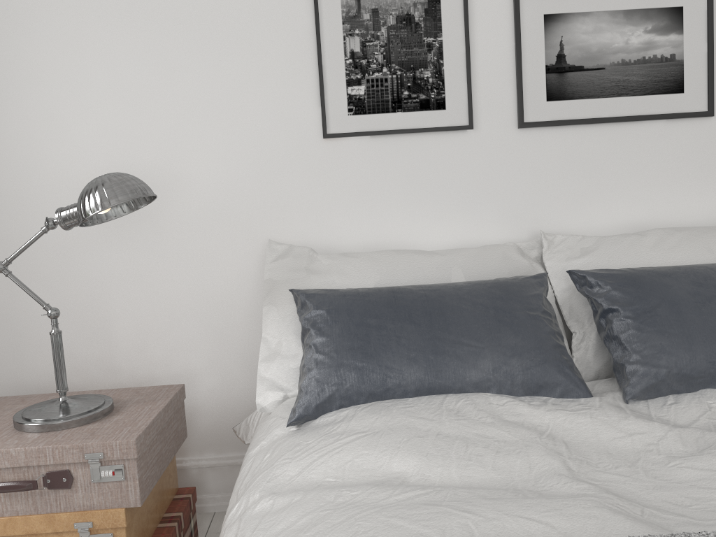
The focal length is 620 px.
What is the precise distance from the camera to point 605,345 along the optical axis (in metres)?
1.80

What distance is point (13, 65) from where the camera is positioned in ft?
7.17

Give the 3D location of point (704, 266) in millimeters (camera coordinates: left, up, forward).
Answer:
(-1051, 5, 1880)

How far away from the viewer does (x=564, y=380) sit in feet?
5.40

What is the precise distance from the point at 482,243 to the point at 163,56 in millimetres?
1332

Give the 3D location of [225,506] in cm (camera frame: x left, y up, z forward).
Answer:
(50, -90, 234)

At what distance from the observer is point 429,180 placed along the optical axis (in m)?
2.27

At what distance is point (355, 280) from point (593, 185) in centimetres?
99

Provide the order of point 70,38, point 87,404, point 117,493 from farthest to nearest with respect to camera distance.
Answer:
point 70,38 → point 87,404 → point 117,493

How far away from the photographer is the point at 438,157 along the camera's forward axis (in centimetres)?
226

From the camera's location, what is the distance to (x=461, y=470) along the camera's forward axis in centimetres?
133

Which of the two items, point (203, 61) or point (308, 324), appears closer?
point (308, 324)

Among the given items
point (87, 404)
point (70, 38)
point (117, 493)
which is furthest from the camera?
point (70, 38)

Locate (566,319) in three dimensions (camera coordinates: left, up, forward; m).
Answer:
(-0.68, -0.17, 2.02)

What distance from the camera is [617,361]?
173 centimetres

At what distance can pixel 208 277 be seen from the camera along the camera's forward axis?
2282 mm

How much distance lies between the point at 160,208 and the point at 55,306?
53 centimetres

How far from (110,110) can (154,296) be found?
0.68 meters

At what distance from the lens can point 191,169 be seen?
224 cm

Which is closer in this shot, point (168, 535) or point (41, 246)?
point (168, 535)

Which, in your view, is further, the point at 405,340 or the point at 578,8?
the point at 578,8

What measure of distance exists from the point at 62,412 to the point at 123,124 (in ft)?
3.40

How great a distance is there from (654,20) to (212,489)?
237 centimetres
